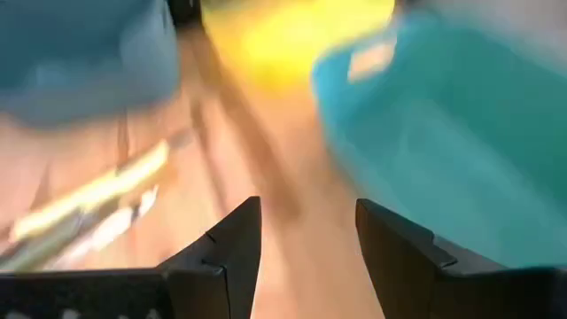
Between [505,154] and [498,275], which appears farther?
[505,154]

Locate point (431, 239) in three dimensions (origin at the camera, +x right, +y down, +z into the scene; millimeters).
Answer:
(36, 20, 72)

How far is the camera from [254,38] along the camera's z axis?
505 mm

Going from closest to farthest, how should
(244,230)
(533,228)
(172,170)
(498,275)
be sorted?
(498,275), (244,230), (533,228), (172,170)

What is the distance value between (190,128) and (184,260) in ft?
1.169

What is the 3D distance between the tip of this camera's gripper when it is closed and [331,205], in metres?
0.202

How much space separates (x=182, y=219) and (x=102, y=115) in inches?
8.77

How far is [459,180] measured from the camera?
11.89 inches

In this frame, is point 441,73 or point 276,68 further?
point 276,68

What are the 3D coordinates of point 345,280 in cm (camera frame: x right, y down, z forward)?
(5.1, 11.0, 26.0)

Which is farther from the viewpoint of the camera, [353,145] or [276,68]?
[276,68]

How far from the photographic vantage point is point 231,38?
1.640 ft

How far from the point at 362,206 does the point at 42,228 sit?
0.383 m

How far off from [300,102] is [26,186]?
0.371 meters

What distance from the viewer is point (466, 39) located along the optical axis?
0.286m

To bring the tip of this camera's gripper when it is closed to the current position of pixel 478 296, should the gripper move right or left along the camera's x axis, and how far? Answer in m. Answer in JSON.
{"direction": "right", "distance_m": 0.022}

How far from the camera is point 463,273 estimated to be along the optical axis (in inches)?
2.23

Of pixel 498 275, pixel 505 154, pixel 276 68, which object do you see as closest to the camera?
pixel 498 275

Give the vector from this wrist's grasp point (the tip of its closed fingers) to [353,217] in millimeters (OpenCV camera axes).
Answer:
(55, 41, 186)

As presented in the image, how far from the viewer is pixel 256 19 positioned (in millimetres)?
519

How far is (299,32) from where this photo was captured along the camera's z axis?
503mm

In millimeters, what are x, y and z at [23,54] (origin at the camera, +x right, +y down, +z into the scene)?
(-426, -167, 454)

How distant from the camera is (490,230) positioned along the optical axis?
26.8 cm

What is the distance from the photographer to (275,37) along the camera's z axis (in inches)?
19.78

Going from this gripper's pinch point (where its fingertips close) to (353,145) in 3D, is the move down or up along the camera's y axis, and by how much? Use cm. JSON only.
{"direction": "up", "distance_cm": 3.4}

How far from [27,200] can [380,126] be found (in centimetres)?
44.2

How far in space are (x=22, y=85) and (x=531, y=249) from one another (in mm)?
694
